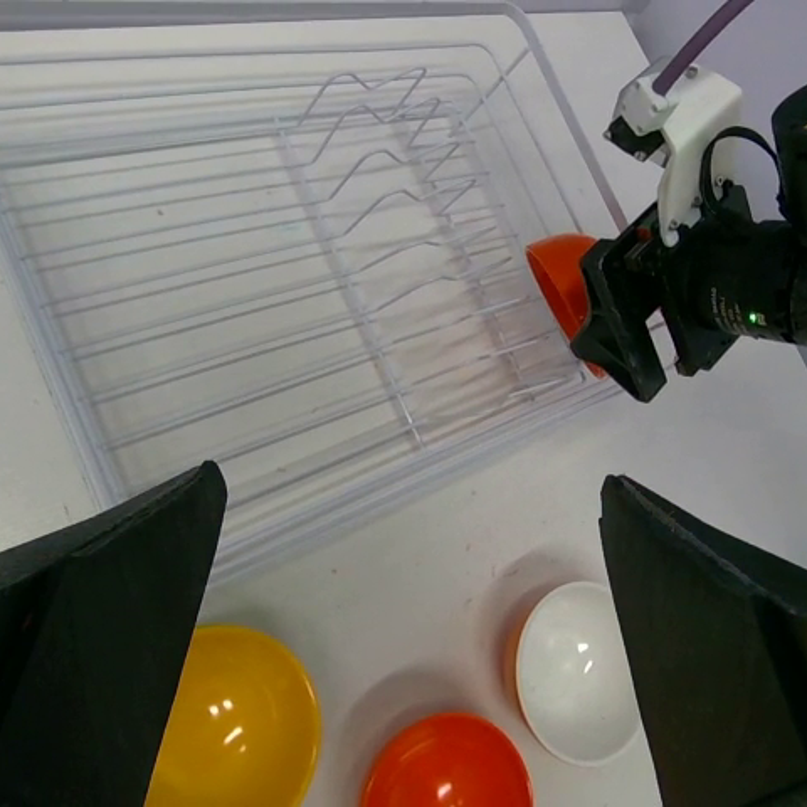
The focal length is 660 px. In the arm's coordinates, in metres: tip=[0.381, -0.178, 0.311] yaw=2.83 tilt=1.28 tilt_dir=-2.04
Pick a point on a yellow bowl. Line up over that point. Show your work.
Yellow bowl: pixel (242, 730)
Spot straight below the gripper: (205, 589)
Offset right in the picture ~ 0.026 m
Offset up in the picture ~ -0.076 m
Picture right, in the arm's axes = (cos(yaw), sin(yaw)) = (cos(2.83), sin(2.83)) = (-0.952, 0.307)
Picture up, in the arm's axes = (-sin(yaw), cos(yaw)) = (-0.307, -0.952)
Move = offset right * picture right + offset up * picture up = 0.026 * (-0.952, 0.307) + (-0.076) * (-0.307, -0.952) = (-0.001, 0.080) m
Goal = tip + move = (0.381, -0.178) + (-0.001, 0.080) = (0.380, -0.098) m
Length of the move = sqrt((-0.001)**2 + 0.080**2) = 0.080 m
Lined up before moving (within 0.02 m)? 0.080 >= 0.02, so no
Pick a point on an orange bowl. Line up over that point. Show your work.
Orange bowl: pixel (448, 760)
Spot straight below the gripper: (205, 589)
Offset right in the picture ~ 0.154 m
Offset up in the picture ~ -0.096 m
Picture right, in the arm's axes = (cos(yaw), sin(yaw)) = (cos(2.83), sin(2.83)) = (-0.952, 0.307)
Picture up, in the arm's axes = (-sin(yaw), cos(yaw)) = (-0.307, -0.952)
Move = offset right * picture right + offset up * picture up = 0.154 * (-0.952, 0.307) + (-0.096) * (-0.307, -0.952) = (-0.117, 0.139) m
Goal = tip + move = (0.381, -0.178) + (-0.117, 0.139) = (0.264, -0.039) m
Length of the move = sqrt((-0.117)**2 + 0.139**2) = 0.182 m
Lined up before moving (within 0.02 m)? 0.182 >= 0.02, so no
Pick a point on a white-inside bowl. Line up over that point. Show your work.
White-inside bowl: pixel (575, 681)
Spot straight below the gripper: (205, 589)
Offset right in the picture ~ 0.273 m
Offset up in the picture ~ -0.052 m
Picture right, in the arm's axes = (cos(yaw), sin(yaw)) = (cos(2.83), sin(2.83)) = (-0.952, 0.307)
Picture up, in the arm's axes = (-sin(yaw), cos(yaw)) = (-0.307, -0.952)
Move = offset right * picture right + offset up * picture up = 0.273 * (-0.952, 0.307) + (-0.052) * (-0.307, -0.952) = (-0.244, 0.133) m
Goal = tip + move = (0.381, -0.178) + (-0.244, 0.133) = (0.137, -0.045) m
Length of the move = sqrt((-0.244)**2 + 0.133**2) = 0.278 m
Lined up before moving (within 0.02 m)? 0.278 >= 0.02, so no
